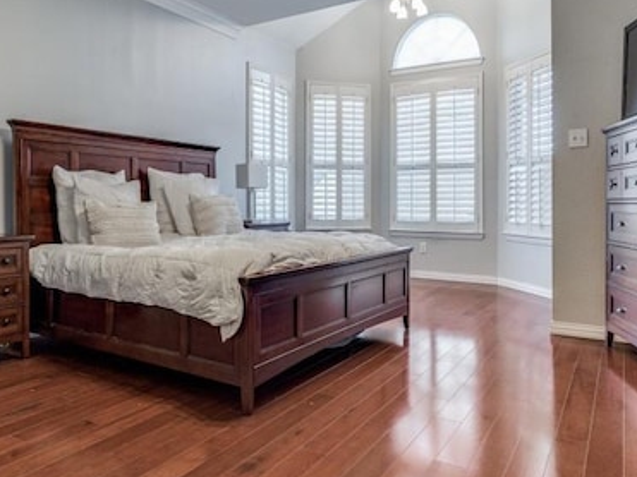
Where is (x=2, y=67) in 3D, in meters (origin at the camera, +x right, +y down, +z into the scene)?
(-2.13, -1.16, 3.48)

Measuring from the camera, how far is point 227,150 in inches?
218

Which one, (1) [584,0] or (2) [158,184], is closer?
(1) [584,0]

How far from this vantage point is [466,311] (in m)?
4.73

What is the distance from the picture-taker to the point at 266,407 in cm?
254

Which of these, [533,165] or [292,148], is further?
[292,148]

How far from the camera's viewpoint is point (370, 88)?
6873 millimetres

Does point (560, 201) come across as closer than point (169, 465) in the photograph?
No

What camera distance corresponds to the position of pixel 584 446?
2.14 meters

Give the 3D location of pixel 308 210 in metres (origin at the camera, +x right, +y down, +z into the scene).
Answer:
(-0.13, -0.39, 6.89)

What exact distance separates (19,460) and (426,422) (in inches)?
64.3

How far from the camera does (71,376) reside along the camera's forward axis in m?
2.98

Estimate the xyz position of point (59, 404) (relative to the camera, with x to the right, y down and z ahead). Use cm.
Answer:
(-125, 79, 258)

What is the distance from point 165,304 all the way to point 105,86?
2.39 meters

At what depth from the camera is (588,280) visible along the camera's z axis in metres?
3.71

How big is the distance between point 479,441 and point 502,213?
4371 millimetres

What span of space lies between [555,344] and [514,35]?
12.1ft

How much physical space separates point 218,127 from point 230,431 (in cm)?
374

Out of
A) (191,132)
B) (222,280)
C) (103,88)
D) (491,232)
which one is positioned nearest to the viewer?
(222,280)

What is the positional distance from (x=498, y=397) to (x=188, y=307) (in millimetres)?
1593

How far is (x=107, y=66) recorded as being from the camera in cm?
420

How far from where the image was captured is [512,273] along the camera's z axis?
5.96 meters

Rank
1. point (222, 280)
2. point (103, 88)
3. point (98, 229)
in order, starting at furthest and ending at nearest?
1. point (103, 88)
2. point (98, 229)
3. point (222, 280)
